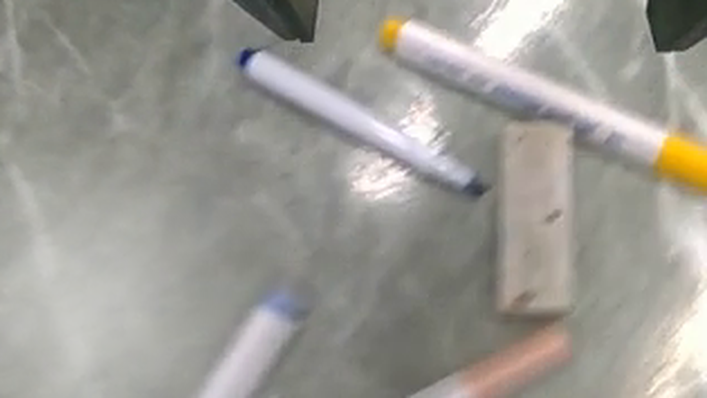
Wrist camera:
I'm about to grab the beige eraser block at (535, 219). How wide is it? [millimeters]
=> 22
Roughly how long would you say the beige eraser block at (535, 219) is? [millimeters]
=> 57
